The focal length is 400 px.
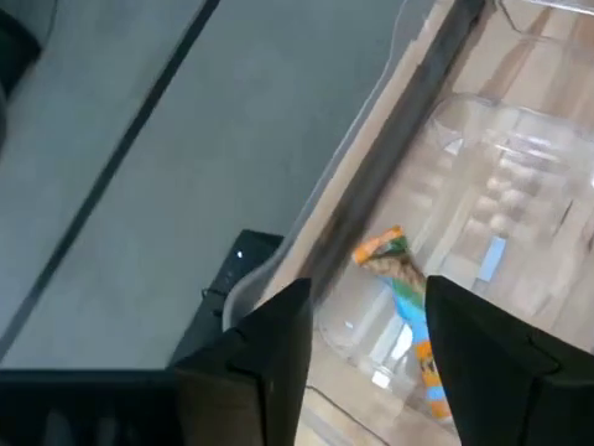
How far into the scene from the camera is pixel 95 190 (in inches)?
65.90

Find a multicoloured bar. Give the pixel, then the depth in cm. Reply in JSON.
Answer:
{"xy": [394, 275], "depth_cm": 26.2}

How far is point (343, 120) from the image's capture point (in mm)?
1284

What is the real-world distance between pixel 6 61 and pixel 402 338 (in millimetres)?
2319

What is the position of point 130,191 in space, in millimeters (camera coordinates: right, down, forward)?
(-630, -120, 1597)

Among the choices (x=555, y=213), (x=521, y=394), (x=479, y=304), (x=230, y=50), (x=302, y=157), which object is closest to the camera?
(x=521, y=394)

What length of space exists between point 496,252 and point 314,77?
1223 millimetres

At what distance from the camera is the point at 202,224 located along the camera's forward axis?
1.419 m

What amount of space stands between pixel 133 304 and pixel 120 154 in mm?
610

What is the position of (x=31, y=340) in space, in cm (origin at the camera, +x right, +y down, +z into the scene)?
(-100.7, 44.8, 161.9)

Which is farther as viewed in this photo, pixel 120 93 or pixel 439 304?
pixel 120 93

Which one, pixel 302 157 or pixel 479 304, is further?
pixel 302 157

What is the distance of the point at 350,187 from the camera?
0.307 meters

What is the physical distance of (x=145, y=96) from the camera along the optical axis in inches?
66.64

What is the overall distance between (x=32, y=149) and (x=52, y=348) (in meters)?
0.911

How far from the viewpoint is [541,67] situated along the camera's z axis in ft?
0.939

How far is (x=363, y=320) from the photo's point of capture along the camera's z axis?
0.296 m

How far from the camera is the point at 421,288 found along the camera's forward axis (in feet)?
0.845
